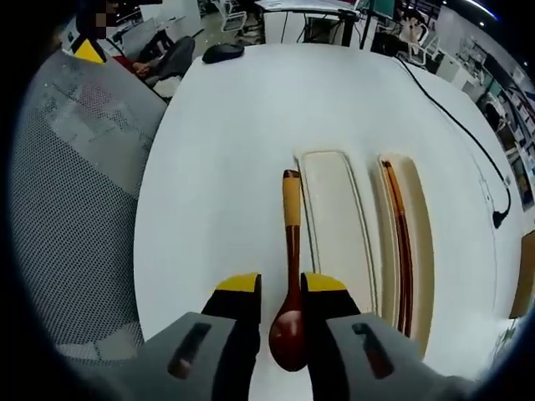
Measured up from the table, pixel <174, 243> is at zero centimetres.
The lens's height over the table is fifteen centimetres.
